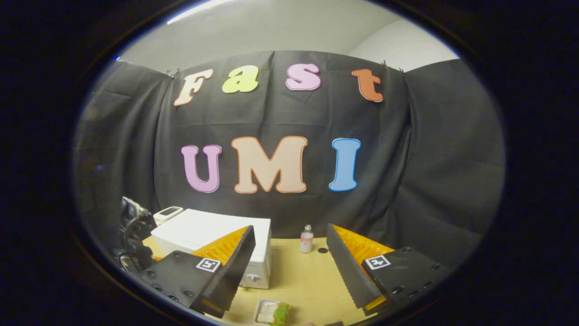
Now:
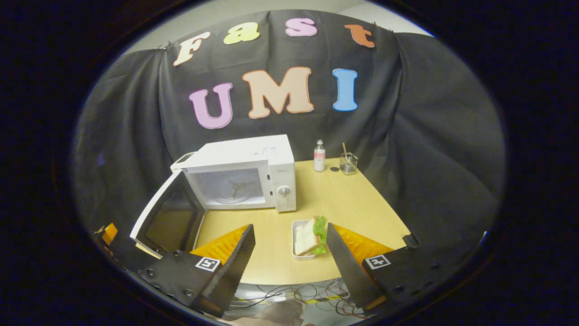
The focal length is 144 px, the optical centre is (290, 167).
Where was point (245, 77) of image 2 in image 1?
[234, 143]
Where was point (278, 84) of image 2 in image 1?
[269, 157]
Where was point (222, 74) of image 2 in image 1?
[214, 132]
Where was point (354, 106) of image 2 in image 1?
[353, 184]
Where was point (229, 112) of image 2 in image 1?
[216, 179]
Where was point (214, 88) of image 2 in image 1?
[204, 149]
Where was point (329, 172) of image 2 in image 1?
[315, 254]
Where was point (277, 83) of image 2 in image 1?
[268, 156]
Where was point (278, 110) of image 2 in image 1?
[267, 188]
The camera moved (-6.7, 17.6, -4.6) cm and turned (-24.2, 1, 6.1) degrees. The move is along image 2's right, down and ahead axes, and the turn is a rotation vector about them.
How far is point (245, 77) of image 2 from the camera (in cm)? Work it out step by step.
In image 1: (234, 143)
Lens distortion: too large to triangulate
Depth ≈ 60.5 cm
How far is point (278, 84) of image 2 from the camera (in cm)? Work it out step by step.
In image 1: (269, 157)
Lens distortion: too large to triangulate
Depth ≈ 64.6 cm
